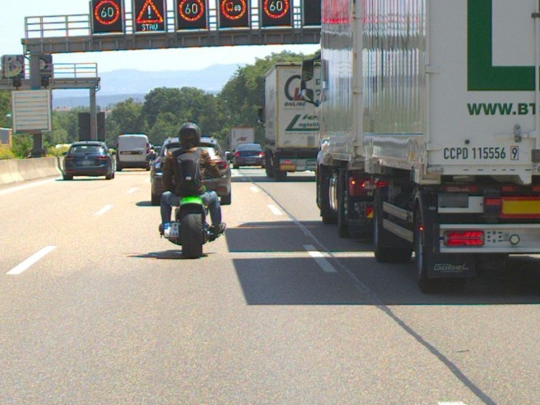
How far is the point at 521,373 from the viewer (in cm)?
1418

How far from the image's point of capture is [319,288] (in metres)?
21.5

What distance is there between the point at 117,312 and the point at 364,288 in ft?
11.4

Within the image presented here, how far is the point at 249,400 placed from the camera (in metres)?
12.7

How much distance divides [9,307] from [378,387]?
6.69m

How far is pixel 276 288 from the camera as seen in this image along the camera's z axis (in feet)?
70.4

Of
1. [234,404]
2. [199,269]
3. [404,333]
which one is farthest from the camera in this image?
[199,269]

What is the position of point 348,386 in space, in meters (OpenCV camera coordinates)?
(0.47, 1.11, 13.39)

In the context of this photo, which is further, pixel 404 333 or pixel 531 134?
pixel 531 134

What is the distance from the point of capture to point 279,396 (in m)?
12.9

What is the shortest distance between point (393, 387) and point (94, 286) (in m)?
9.11

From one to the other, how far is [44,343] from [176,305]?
3762 mm

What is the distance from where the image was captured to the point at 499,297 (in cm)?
2051

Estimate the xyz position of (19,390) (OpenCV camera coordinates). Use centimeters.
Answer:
(-150, 112, 1316)

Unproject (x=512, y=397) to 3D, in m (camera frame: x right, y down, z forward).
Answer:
(1.41, 1.13, 12.91)

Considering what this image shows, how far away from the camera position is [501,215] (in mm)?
19724

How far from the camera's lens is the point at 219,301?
20185 mm

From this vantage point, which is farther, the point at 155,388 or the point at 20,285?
the point at 20,285

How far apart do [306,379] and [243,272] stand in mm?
10565

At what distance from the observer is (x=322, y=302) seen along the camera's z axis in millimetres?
20093

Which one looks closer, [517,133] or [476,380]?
[476,380]

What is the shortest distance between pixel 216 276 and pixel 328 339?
23.3 ft

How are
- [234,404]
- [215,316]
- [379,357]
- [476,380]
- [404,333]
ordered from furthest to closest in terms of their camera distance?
[215,316], [404,333], [379,357], [476,380], [234,404]
